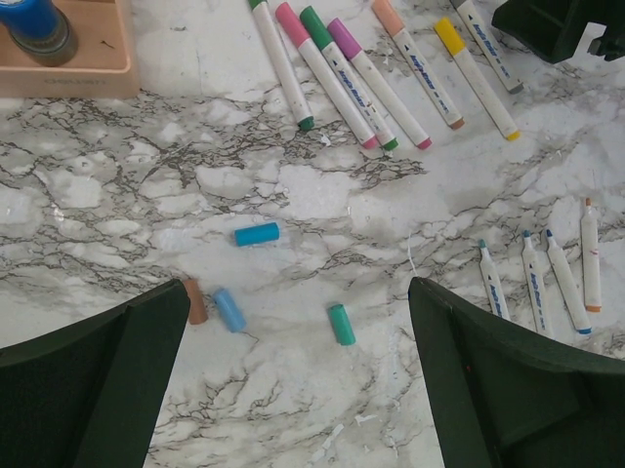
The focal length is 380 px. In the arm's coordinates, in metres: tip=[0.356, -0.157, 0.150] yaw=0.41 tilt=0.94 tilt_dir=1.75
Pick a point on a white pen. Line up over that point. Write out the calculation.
White pen: pixel (580, 321)
Spot straight below the gripper: (248, 269)
Gap right in the picture: about 0.317 m
Gap up in the picture: about -0.057 m
Picture right, in the arm's axes = (cos(yaw), sin(yaw)) = (cos(0.41), sin(0.41)) = (0.917, 0.399)
Picture up, in the arm's axes = (-sin(yaw), cos(yaw)) = (-0.399, 0.917)
Move = gap right * picture right + gap up * picture up = 0.317 * (0.917, 0.399) + (-0.057) * (-0.399, 0.917) = (0.313, 0.074) m
Goal = tip + move = (0.356, -0.157) + (0.313, 0.074) = (0.669, -0.083) m
Distance to move = sqrt(0.313^2 + 0.074^2) = 0.322 m
Lined up to begin with (within 0.02 m)? 0.322 >= 0.02, so no
